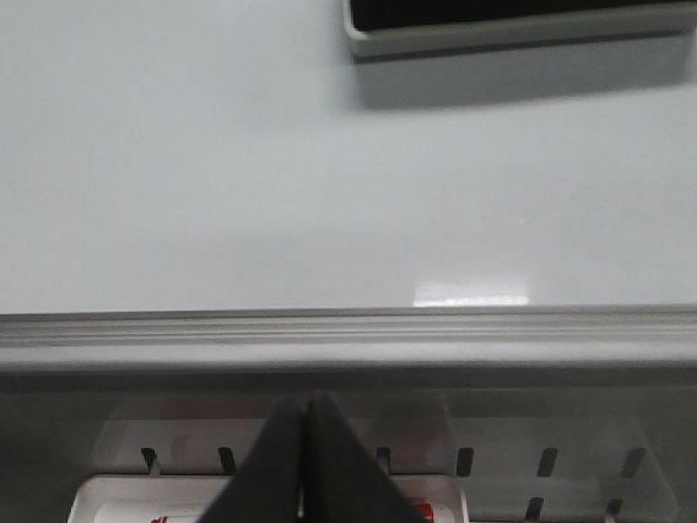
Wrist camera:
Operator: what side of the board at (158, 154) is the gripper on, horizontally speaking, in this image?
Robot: right
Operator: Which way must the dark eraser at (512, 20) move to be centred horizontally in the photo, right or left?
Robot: left
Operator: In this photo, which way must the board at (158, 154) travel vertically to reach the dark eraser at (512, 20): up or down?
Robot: up
